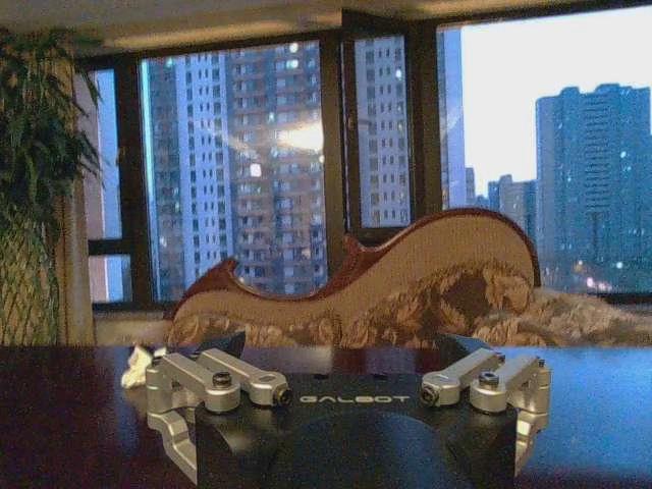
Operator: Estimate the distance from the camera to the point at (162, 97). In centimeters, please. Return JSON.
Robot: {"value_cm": 261}
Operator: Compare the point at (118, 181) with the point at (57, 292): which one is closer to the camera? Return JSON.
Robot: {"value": "point at (57, 292)"}
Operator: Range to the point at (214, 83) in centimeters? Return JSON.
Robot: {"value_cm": 257}
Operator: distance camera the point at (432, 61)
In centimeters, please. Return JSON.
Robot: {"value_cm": 236}
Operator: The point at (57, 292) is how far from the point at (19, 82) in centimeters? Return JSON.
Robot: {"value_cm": 101}
